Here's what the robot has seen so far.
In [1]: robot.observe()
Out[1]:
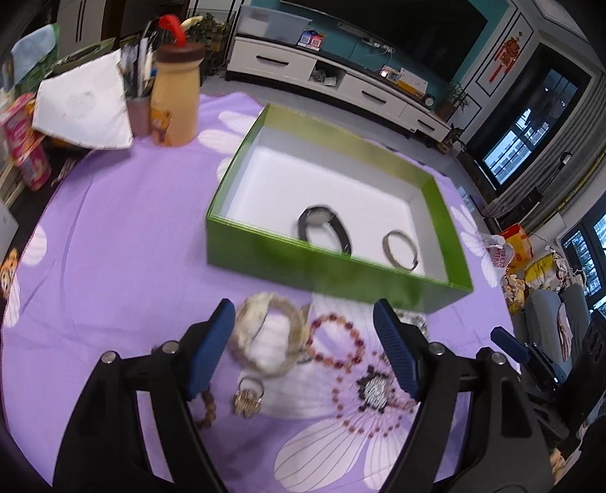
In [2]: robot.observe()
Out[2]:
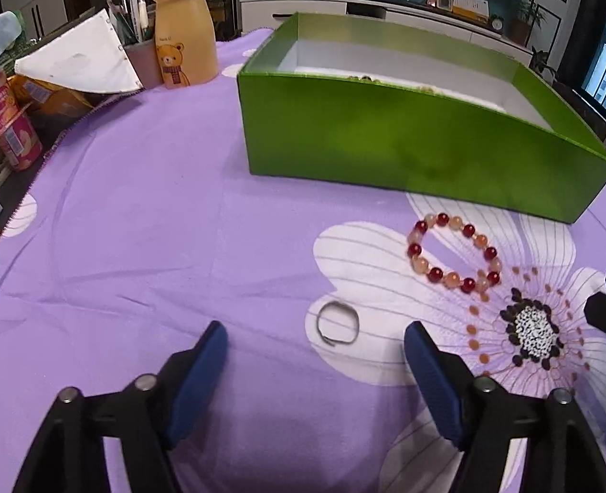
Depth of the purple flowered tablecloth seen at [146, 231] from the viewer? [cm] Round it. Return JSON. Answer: {"answer_cm": 16}
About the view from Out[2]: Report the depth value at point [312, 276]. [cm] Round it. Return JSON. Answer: {"answer_cm": 15}
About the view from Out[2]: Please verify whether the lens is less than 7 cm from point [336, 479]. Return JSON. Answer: {"answer": false}
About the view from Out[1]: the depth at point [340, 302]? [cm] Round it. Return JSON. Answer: {"answer_cm": 23}
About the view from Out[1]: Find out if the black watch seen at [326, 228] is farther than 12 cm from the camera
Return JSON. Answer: {"answer": true}
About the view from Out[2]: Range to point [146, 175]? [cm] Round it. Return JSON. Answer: {"answer_cm": 19}
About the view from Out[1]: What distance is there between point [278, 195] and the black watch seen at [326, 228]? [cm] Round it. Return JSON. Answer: {"answer_cm": 7}
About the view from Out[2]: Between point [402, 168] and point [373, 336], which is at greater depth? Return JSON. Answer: {"answer": "point [402, 168]"}
